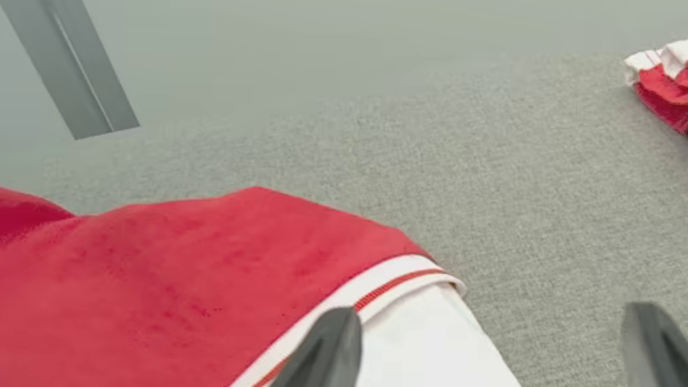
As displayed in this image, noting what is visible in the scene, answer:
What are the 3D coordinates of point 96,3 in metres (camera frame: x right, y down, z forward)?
(-0.242, -0.187, 0.734)

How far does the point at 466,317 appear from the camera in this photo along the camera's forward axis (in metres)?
0.210

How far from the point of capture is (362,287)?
0.216 meters

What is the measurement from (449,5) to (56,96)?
0.433 metres

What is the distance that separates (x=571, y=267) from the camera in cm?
23.5

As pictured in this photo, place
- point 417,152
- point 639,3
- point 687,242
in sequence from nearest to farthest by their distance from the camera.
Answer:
point 687,242
point 417,152
point 639,3

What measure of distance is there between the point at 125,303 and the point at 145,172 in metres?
0.153

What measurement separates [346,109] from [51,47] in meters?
0.466

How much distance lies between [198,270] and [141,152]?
0.628ft

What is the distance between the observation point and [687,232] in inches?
9.38

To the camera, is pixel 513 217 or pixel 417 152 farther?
pixel 417 152

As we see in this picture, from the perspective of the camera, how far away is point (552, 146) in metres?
0.315

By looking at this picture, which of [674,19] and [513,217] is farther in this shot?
[674,19]

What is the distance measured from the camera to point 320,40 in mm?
754

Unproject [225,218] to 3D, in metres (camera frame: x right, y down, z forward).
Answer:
(-0.043, 0.010, 0.255)

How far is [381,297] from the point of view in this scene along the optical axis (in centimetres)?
21.1

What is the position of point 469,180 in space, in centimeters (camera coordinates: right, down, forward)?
(5.8, -0.6, 30.2)

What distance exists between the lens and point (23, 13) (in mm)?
740

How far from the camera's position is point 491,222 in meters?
0.268

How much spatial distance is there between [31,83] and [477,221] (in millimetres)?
640

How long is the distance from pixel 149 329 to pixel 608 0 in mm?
676

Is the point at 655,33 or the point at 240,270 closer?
the point at 240,270

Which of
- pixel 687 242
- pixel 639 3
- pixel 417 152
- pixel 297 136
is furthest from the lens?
pixel 639 3
